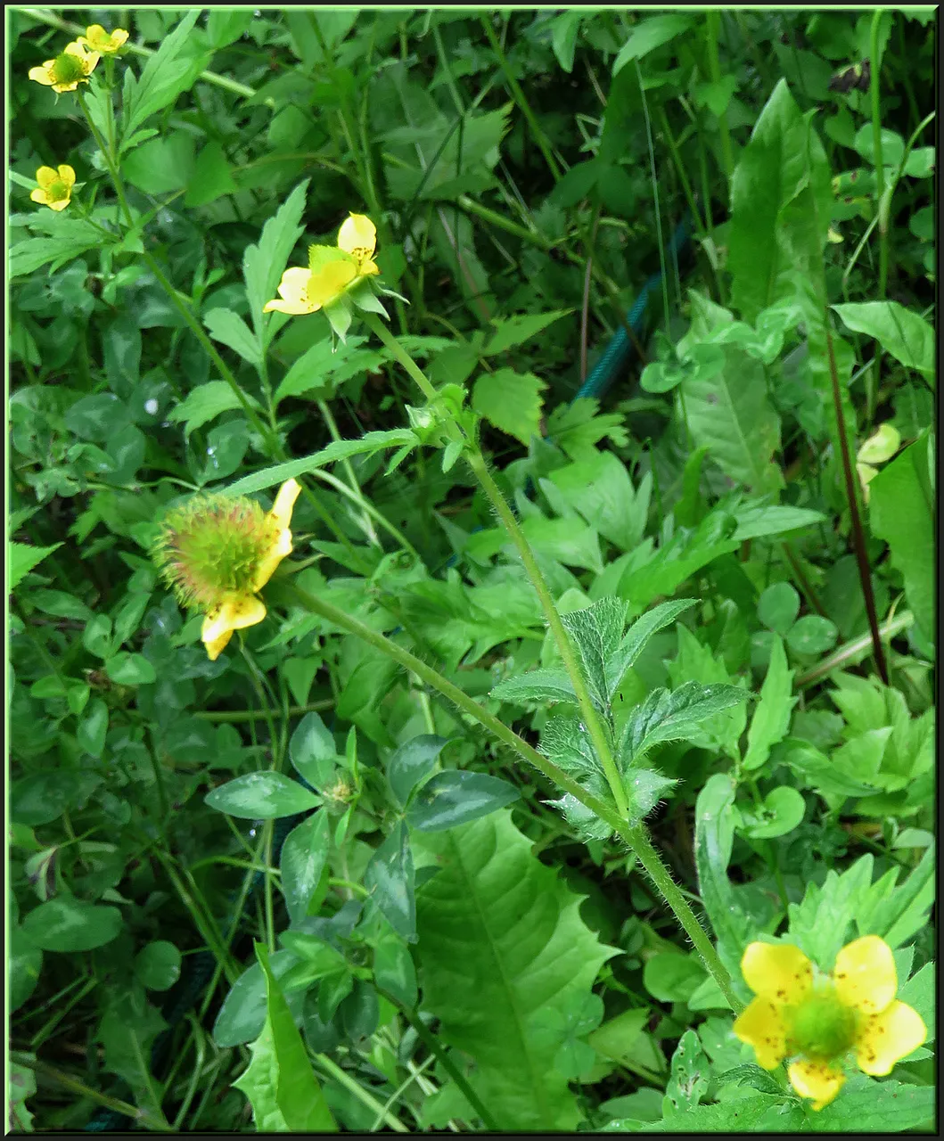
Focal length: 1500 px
true width of the green leaf located at (504,968) (centimetres) = 3
farther of the green leaf located at (504,968) and the spiky bur located at (212,549) = green leaf
the yellow petal located at (866,974) range from camera (centimetres) = 15
